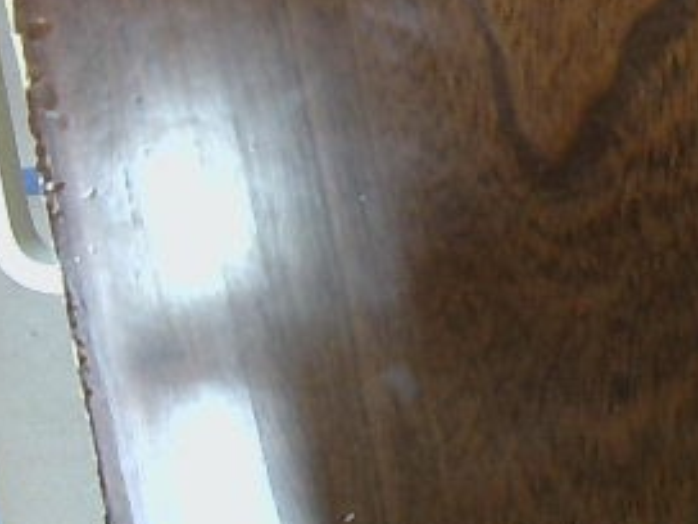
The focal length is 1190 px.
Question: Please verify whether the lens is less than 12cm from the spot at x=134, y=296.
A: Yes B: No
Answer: B

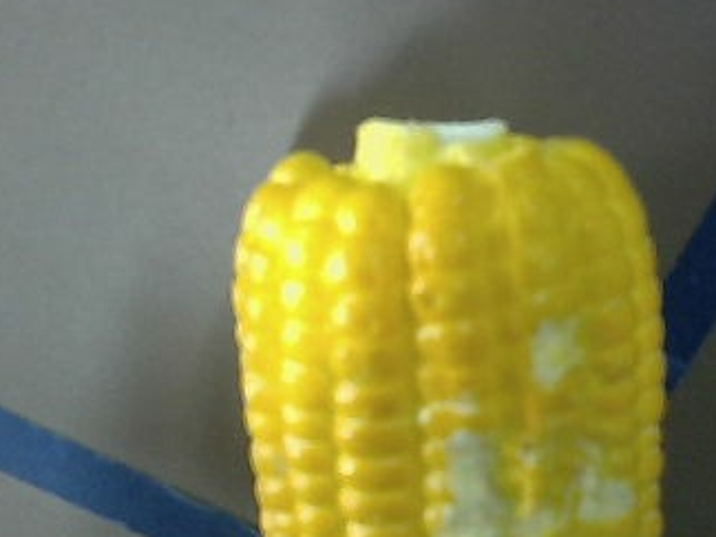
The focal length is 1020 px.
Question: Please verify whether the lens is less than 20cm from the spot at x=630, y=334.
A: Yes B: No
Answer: A

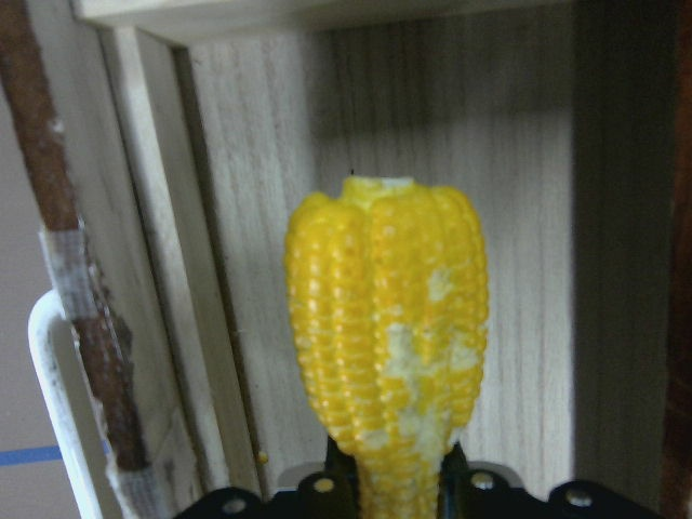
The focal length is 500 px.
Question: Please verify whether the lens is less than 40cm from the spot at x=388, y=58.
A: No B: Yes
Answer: B

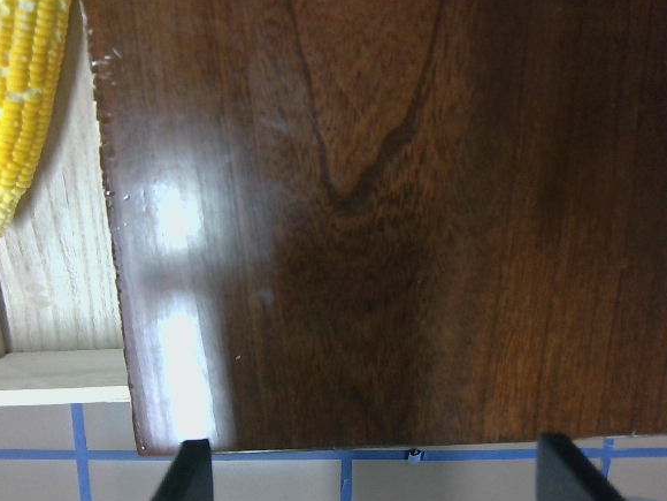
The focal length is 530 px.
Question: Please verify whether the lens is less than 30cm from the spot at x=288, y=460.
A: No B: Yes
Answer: A

